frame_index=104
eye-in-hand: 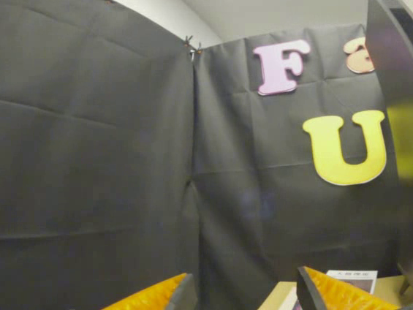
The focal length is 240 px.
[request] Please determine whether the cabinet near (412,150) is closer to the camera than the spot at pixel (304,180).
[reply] yes
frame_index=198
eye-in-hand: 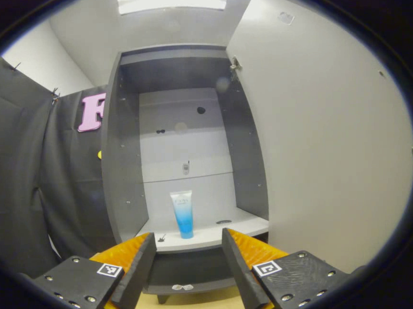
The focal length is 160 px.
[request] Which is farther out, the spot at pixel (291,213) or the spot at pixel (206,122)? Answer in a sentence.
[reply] Measured from the camera, the farther of the spot at pixel (291,213) and the spot at pixel (206,122) is the spot at pixel (206,122).
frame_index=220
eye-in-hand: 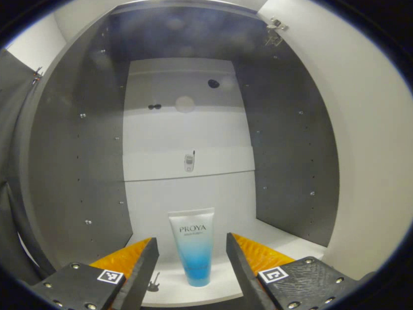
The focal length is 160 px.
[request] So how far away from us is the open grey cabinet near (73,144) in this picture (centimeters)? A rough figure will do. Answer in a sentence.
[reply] The camera is separated from the open grey cabinet near (73,144) by 16 cm.
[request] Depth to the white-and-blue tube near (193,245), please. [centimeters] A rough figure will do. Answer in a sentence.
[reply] In this image, the depth of the white-and-blue tube near (193,245) is roughly 17 cm.
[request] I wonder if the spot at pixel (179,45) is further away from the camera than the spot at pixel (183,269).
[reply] yes
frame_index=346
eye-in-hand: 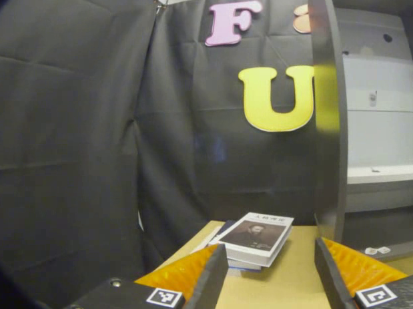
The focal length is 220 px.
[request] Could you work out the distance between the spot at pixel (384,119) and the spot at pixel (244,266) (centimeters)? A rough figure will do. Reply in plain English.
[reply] Straight-line distance, the spot at pixel (384,119) to the spot at pixel (244,266): 18 cm.
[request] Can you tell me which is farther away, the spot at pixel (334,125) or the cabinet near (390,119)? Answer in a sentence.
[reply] Of the spot at pixel (334,125) and the cabinet near (390,119), the one sitting further away is the cabinet near (390,119).
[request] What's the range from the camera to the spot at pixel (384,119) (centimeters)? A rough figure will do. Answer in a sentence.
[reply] Looking through the camera, the spot at pixel (384,119) is about 13 cm away.
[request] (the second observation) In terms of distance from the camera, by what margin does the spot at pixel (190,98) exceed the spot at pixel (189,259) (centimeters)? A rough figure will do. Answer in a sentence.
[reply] The distance from the camera to the spot at pixel (190,98) minus the distance to the spot at pixel (189,259) comes out to 22 cm.
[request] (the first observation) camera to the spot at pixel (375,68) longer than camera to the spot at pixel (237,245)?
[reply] no
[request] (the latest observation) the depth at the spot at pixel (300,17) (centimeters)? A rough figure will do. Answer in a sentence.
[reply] The camera's distance to the spot at pixel (300,17) comes out to 21 cm.
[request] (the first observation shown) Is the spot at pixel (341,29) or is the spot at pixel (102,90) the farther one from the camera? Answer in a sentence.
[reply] Between the spot at pixel (102,90) and the spot at pixel (341,29), the one that lies farther from the camera is the spot at pixel (341,29).
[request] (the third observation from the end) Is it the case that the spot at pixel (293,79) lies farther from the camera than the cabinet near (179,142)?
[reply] no
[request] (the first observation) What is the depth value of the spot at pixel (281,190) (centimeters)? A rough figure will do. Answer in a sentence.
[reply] Seen from the camera, the spot at pixel (281,190) lies at a depth of 95 cm.
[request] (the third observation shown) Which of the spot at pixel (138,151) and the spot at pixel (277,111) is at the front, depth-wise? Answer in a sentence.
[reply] Of the spot at pixel (138,151) and the spot at pixel (277,111), the camera is closer to the spot at pixel (277,111).
